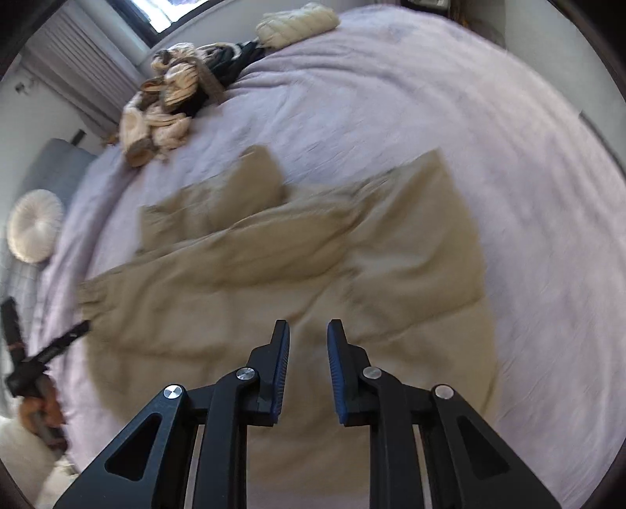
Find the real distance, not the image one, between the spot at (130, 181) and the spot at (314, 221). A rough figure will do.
0.72 meters
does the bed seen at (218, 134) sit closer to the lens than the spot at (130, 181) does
yes
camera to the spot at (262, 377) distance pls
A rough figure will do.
0.08 meters
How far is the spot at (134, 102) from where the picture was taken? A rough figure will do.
0.53 meters
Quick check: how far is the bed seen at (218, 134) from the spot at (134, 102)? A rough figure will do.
0.51 meters
